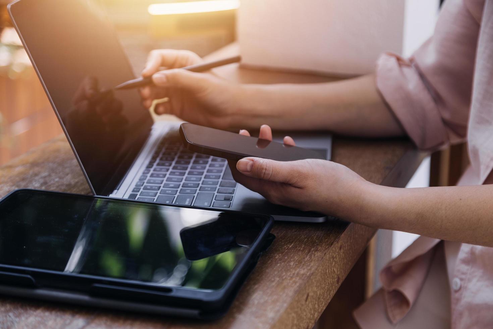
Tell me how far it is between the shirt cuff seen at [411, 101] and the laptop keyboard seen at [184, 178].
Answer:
about 290 millimetres
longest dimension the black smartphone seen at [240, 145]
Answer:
about 135 millimetres
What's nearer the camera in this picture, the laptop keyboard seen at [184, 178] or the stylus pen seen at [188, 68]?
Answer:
the laptop keyboard
